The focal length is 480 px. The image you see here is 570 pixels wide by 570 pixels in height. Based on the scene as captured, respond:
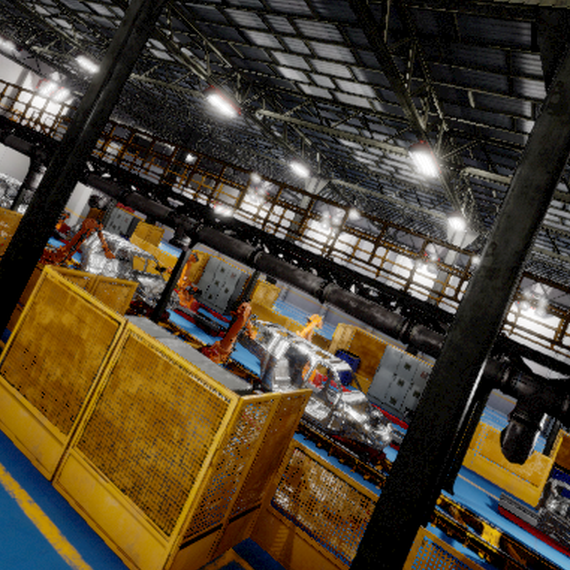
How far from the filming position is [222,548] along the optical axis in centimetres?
692

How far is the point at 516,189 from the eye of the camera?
16.9 ft

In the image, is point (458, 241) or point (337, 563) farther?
point (458, 241)

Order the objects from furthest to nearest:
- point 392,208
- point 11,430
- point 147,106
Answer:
point 147,106, point 392,208, point 11,430

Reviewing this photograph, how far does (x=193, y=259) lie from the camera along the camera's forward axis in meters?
18.4

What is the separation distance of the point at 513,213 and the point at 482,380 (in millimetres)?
4888

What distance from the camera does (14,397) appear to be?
7.32 m

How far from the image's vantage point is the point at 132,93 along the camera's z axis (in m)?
30.1

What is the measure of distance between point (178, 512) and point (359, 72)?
10.9 meters

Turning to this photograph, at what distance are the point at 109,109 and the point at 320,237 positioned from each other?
31.7 meters

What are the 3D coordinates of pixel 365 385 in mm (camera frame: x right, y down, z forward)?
(3323, 3893, 20271)

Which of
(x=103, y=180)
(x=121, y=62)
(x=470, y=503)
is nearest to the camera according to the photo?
(x=121, y=62)

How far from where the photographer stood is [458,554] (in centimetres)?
630

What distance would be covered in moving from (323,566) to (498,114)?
10.1 m

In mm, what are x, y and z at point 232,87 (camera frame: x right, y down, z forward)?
(-1966, -7507, 17182)

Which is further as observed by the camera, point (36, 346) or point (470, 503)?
point (470, 503)

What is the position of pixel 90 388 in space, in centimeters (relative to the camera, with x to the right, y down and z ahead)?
(-262, 133, 683)

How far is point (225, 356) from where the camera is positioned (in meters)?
11.6

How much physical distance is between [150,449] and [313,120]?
15.3 metres

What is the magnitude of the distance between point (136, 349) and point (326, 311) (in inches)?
1292

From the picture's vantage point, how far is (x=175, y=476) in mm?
5911

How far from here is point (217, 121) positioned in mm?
26957

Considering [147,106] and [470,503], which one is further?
[147,106]
